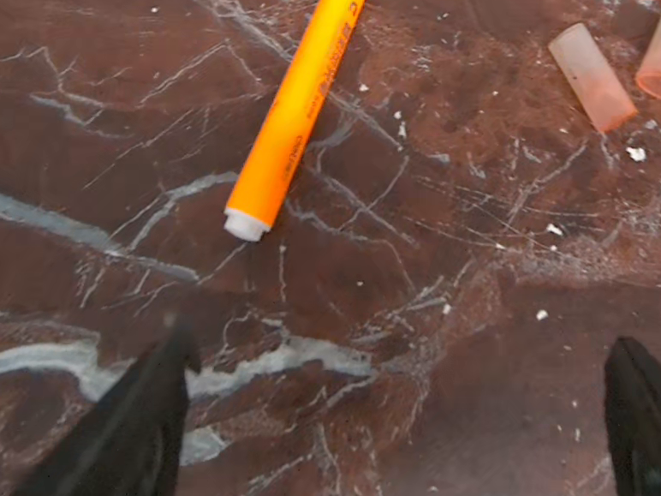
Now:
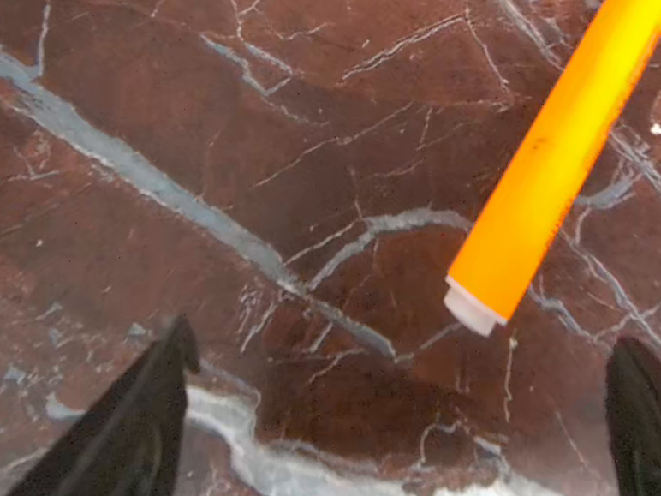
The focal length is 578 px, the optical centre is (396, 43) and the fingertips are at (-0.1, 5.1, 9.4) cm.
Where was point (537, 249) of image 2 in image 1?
[280, 174]
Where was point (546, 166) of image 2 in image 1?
[278, 122]
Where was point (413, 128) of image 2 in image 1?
[197, 123]
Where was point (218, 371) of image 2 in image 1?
[64, 326]
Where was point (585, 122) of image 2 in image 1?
[301, 88]
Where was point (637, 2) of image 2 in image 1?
[328, 8]
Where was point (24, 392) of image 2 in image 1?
out of view
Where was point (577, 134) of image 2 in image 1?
[297, 97]
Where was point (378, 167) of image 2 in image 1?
[173, 155]
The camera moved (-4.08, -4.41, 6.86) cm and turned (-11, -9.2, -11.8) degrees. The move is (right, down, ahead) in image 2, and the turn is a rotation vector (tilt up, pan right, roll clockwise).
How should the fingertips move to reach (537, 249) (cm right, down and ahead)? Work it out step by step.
Match in image 1: (280, 174)
Lens distortion: small
Corrected for the turn = (280, 174) rotated by (11, 9.2, 11.8) degrees = (363, 44)
Parallax in y = 44 - 249 = -205 px
Pixels from centre = 44 - 43 = 1 px
Depth = (focal length * move down - pixels from centre * move ahead) / parallax = (578 * (-4.41) - 1 * 6.86) / (-205) = (-2548.98 - 6.86) / (-205) = -2555.84 / (-205) = 12.5 cm
Right of the camera: about 3.0 cm
Down from the camera: about 4.2 cm
From the fingertips = (right, down, depth) - fingertips = (3.0, 4.2, 12.5) - (-0.1, 5.1, 9.4) = (3.1, -0.9, 3.1) cm
Between the fingers? no
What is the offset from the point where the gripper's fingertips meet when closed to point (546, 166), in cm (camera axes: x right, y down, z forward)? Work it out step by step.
Match in image 1: (278, 122)
Lens distortion: small
Corrected for the turn = (278, 122) rotated by (11, 9.2, 11.8) degrees = (370, -5)
Parallax in x = 370 - 546 = -176 px
Pixels from centre = 370 - 396 = -26 px
Depth = (focal length * move right - pixels from centre * move ahead) / parallax = (578 * (-4.08) - (-26) * 6.86) / (-176) = (-2358.24 - (-178.36)) / (-176) = -2179.88 / (-176) = 12.4 cm
Right of the camera: about 3.2 cm
Down from the camera: about 2.4 cm
From the fingertips = (right, down, depth) - fingertips = (3.2, 2.4, 12.4) - (-0.1, 5.1, 9.4) = (3.3, -2.7, 3.0) cm
Between the fingers? no
